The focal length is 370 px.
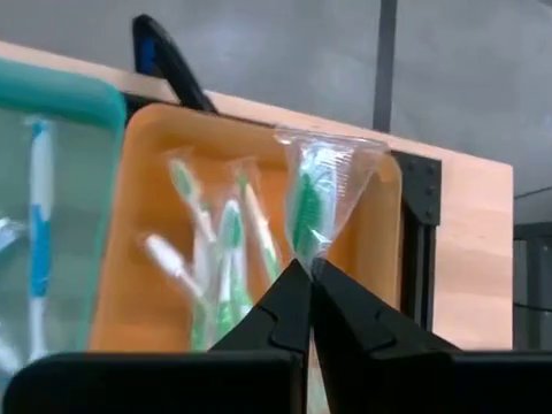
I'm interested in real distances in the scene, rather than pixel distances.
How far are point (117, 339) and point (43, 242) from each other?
8.3cm

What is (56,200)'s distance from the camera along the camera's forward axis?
0.255m

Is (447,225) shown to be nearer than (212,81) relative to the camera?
Yes

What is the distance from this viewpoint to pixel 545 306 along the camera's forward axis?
113.5 cm

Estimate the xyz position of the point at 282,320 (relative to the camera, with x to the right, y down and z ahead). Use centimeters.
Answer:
(0.1, 2.1, 6.8)

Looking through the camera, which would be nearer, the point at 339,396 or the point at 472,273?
the point at 339,396

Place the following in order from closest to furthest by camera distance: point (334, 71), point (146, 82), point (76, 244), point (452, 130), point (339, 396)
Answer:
point (339, 396) < point (76, 244) < point (146, 82) < point (334, 71) < point (452, 130)

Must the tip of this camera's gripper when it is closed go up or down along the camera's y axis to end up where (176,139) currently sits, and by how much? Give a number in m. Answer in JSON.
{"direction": "up", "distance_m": 0.063}

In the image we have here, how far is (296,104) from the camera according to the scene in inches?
42.65

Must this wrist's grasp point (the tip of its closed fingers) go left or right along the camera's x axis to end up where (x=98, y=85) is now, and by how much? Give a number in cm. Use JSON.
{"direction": "left", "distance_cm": 11.4}

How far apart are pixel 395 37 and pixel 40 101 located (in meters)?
1.230

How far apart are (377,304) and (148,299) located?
227mm

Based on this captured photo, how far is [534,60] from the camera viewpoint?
1.417 meters

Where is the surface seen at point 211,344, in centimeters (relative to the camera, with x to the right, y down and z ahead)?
(-4.6, 9.7, 26.3)

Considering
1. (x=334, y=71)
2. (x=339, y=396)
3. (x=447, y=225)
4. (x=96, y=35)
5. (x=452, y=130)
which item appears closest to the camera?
(x=339, y=396)

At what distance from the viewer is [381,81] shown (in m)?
1.182

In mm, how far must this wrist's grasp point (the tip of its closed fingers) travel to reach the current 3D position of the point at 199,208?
185

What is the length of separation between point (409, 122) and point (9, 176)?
1.152 meters

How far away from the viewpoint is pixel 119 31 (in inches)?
39.08

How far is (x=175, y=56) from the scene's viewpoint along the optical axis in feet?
0.812

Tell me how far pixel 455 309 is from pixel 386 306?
0.991 ft

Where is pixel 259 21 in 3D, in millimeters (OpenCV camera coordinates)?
(-49, -542, 1083)

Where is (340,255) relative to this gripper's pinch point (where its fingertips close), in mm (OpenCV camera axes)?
(42, 22, 198)

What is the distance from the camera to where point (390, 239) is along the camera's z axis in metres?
0.278

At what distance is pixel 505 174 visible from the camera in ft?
1.214

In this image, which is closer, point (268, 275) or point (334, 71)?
point (268, 275)

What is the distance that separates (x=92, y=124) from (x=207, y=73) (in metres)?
0.814
